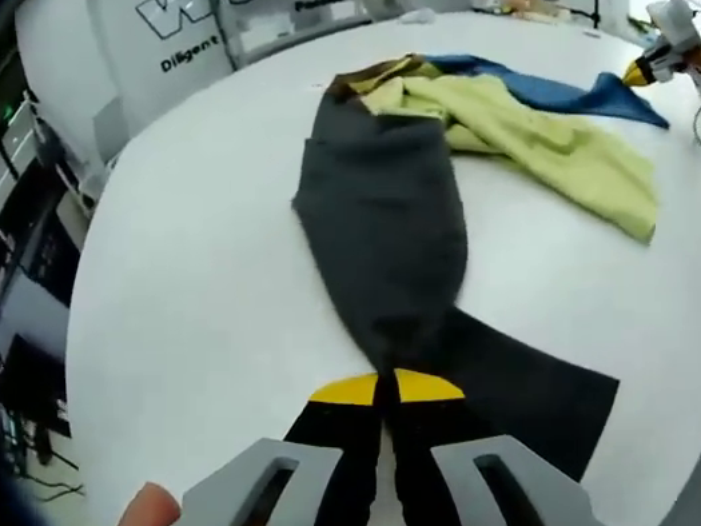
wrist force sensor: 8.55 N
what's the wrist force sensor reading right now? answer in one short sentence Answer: the wrist force sensor reads 8.55 N.
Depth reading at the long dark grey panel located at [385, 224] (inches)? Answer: 6.5 inches
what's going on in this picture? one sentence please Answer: a gripper with yellow tips is holding the end of a dark grey piece of fabric on a white table, with yellow-green and blue fabric lying further back and another gripper at the upper right.
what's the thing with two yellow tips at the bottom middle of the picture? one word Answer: gripper
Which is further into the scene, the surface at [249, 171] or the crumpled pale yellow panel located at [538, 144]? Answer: the surface at [249, 171]
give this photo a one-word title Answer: fabric
